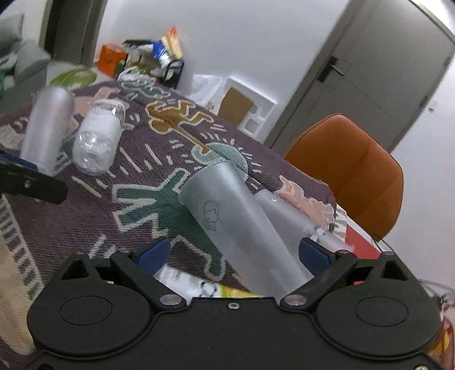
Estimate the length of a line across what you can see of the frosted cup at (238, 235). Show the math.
Real size ≈ 6.7 cm
Opposite edges: (218, 248), (267, 217)
Apparent size = √((267 - 218)² + (248 - 217)²) = 58 px
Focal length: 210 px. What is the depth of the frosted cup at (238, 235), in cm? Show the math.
Depth = focal length · real size / apparent size = 210 · 6.7 / 58 = 24.3 cm
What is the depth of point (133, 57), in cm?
166.6
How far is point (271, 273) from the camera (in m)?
0.211
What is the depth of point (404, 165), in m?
1.039
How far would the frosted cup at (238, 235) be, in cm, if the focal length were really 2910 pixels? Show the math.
Depth = focal length · real size / apparent size = 2910 · 6.7 / 58 = 336.2 cm
